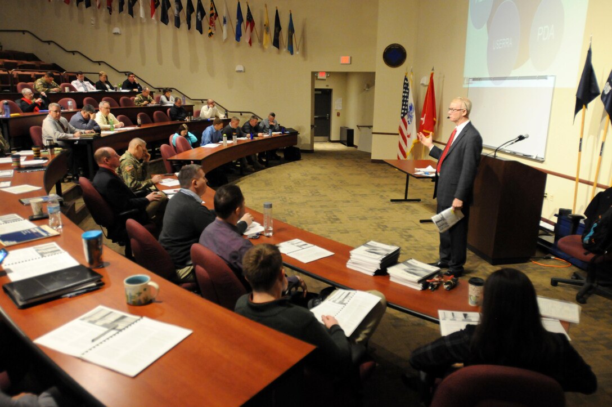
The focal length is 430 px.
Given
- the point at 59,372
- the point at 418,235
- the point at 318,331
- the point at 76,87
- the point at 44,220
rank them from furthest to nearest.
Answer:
the point at 76,87, the point at 418,235, the point at 44,220, the point at 318,331, the point at 59,372

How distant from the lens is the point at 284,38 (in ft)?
39.5

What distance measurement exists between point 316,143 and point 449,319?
1296 centimetres

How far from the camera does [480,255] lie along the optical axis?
14.9ft

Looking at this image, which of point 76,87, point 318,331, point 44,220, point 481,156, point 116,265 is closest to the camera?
point 318,331

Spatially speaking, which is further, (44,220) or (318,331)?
(44,220)

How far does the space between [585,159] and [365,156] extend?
24.7ft

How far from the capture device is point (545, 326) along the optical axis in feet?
6.35

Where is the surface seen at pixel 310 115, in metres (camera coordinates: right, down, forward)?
(0.14, -2.52, 12.42)

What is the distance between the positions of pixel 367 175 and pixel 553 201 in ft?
14.2

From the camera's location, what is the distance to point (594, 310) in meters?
3.47

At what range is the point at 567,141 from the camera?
4902 millimetres

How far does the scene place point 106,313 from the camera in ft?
5.96

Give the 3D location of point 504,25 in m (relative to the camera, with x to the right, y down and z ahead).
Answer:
(2.78, -2.49, 6.06)

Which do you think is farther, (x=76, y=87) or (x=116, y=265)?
(x=76, y=87)

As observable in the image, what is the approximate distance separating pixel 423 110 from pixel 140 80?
8.07 metres

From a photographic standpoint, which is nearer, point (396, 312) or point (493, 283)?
point (493, 283)

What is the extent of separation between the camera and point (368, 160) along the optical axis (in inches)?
446

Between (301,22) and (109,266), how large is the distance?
1096 cm

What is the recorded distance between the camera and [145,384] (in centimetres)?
138

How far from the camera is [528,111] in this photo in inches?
217

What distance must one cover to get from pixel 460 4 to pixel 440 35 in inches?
37.8

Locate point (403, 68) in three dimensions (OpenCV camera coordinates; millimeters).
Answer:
(2345, -3249, 10445)
